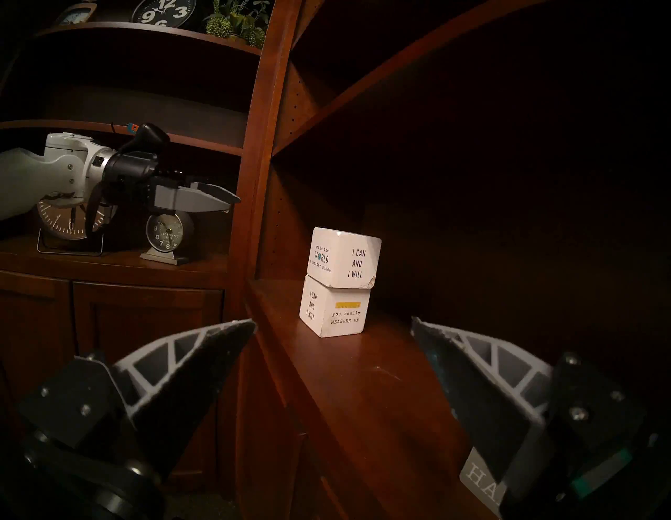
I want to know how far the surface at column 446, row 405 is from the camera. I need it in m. 0.236 m
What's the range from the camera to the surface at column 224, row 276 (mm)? 606 mm
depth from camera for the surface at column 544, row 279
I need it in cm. 30.6 cm
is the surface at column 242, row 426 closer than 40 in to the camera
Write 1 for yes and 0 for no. 1
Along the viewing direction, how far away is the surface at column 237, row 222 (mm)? 600 mm
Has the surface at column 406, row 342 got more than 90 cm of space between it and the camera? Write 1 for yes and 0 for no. 0
